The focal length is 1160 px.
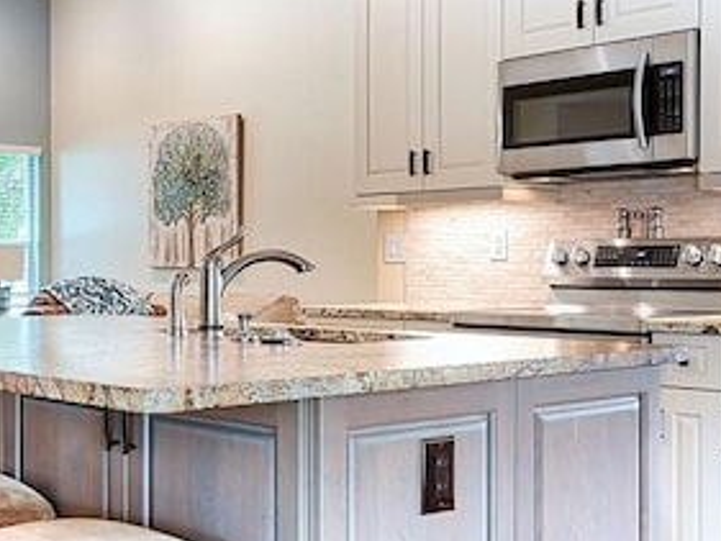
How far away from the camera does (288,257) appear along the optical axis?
2.55 m

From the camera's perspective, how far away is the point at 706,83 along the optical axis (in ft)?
12.3

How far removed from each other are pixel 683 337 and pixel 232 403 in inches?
87.8

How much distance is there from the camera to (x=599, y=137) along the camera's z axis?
4005 mm

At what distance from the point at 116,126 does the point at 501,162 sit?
4183 mm

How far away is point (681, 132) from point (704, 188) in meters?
0.19

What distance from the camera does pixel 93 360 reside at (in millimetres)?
1900

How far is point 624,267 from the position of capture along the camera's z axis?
4.27 m

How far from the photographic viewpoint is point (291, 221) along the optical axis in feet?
21.2

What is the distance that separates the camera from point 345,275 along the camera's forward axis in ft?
20.2

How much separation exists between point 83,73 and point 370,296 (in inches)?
133

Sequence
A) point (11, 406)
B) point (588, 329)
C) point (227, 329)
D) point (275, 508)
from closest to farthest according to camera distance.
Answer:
point (275, 508), point (11, 406), point (227, 329), point (588, 329)

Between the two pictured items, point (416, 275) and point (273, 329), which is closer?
point (273, 329)

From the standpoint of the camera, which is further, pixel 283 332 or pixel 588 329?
pixel 588 329

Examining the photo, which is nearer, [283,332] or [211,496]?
[211,496]

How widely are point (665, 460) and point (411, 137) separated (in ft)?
5.51

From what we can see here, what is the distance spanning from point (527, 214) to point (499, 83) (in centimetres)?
60

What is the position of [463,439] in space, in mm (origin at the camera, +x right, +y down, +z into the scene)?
(168, 282, 1974)

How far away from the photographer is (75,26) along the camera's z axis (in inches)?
325

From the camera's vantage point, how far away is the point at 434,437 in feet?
6.33

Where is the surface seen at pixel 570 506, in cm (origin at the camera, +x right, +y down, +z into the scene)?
(38, 43, 219)

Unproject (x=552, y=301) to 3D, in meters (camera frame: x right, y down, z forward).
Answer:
(0.72, 0.12, 4.50)

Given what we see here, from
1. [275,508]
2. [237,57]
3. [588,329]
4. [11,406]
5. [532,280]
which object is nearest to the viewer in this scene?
[275,508]
